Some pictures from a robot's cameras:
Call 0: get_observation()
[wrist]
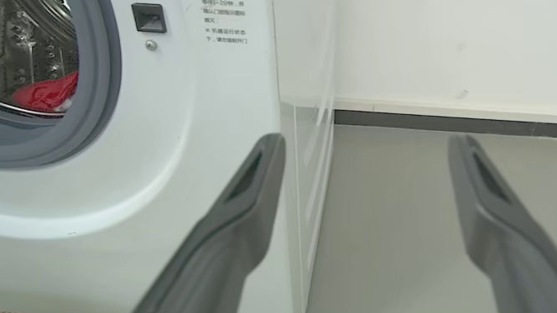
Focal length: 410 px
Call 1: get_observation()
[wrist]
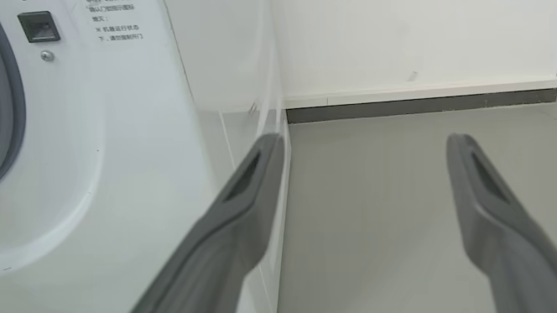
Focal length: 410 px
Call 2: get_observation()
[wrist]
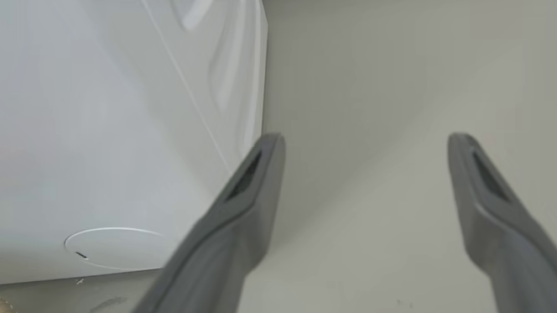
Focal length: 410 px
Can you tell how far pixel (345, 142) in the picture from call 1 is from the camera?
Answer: roughly 97cm
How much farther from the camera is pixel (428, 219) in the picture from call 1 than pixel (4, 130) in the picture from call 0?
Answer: 23cm
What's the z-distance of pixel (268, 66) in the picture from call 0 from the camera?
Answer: roughly 31cm
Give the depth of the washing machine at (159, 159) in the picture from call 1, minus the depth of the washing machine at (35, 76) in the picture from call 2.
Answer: 10cm
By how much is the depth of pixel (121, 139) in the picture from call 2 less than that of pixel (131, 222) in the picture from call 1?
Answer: 10cm
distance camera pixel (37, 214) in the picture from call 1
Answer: roughly 45cm
